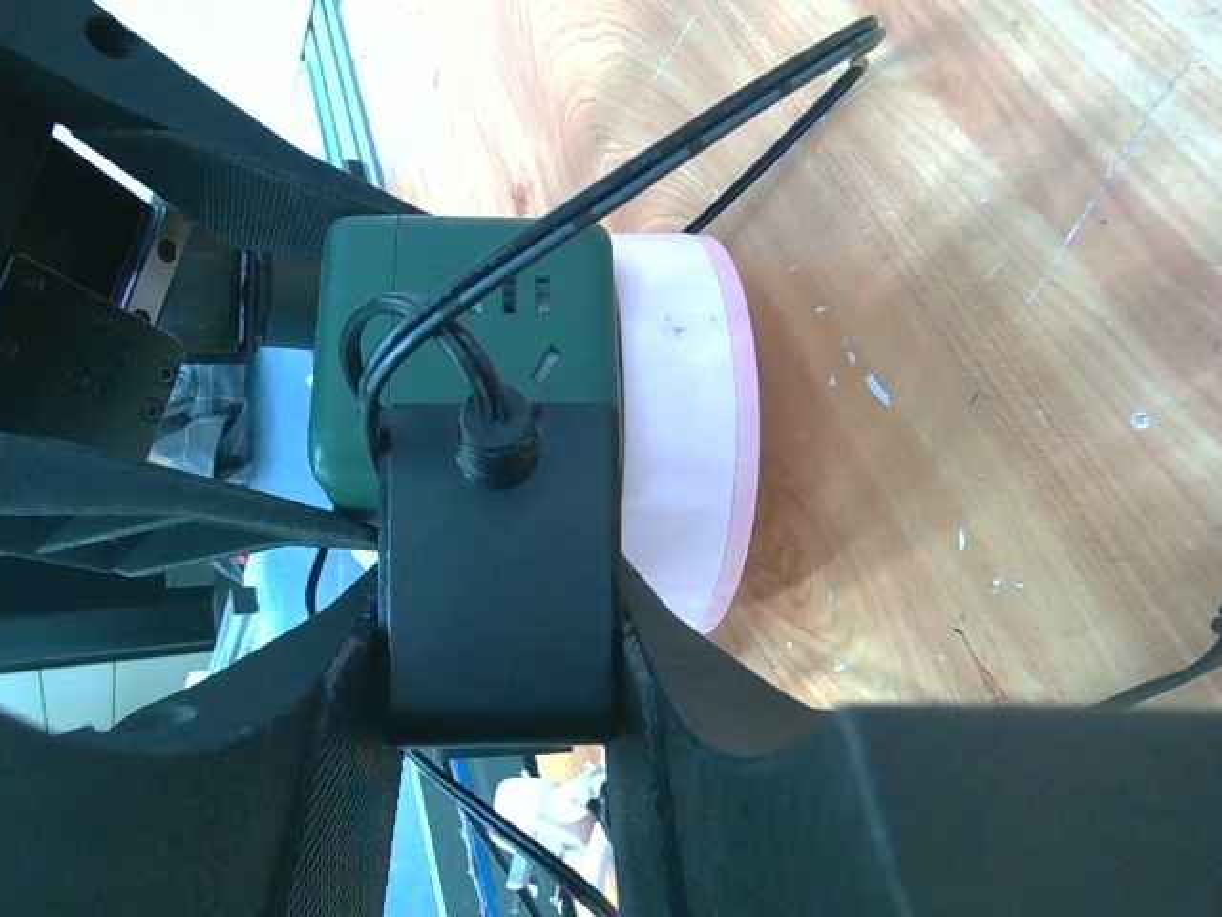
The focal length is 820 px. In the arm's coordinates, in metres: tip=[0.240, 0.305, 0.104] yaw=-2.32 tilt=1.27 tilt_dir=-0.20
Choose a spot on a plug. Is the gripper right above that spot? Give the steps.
Plug: pixel (501, 575)
Where the gripper would land: (657, 558)
Error right in the picture ≈ 0.040 m (as if seen from straight overhead; perspective puts the point's pixel left of the landing spot)
Error up in the picture ≈ 0.001 m
Picture right, in the arm's axes = (cos(yaw), sin(yaw)) = (cos(-2.32), sin(-2.32)) = (-0.681, -0.732)
Picture up, in the arm's axes = (-sin(yaw), cos(yaw)) = (0.732, -0.681)
Move = error right × picture right + error up × picture up = 0.040 × (-0.681, -0.732) + 0.001 × (0.732, -0.681) = (-0.027, -0.030) m
Target = tip + move = (0.240, 0.305) + (-0.027, -0.030) = (0.213, 0.275) m
Distance to move = √((-0.027)² + (-0.030)²) = 0.040 m
Lined up (within 0.02 m)? 0.040 ≥ 0.02, so no
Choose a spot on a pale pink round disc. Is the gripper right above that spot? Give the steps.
Pale pink round disc: pixel (676, 440)
Where the gripper would land: (657, 558)
Error right in the picture ≈ 0.009 m
Error up in the picture ≈ 0.023 m
Picture right, in the arm's axes = (cos(yaw), sin(yaw)) = (cos(-2.32), sin(-2.32)) = (-0.681, -0.732)
Picture up, in the arm's axes = (-sin(yaw), cos(yaw)) = (0.732, -0.681)
Move = error right × picture right + error up × picture up = 0.009 × (-0.681, -0.732) + 0.023 × (0.732, -0.681) = (0.011, -0.022) m
Target = tip + move = (0.240, 0.305) + (0.011, -0.022) = (0.251, 0.283) m
Distance to move = √(0.011² + (-0.022)²) = 0.025 m
Lined up (within 0.02 m)? 0.025 ≥ 0.02, so no
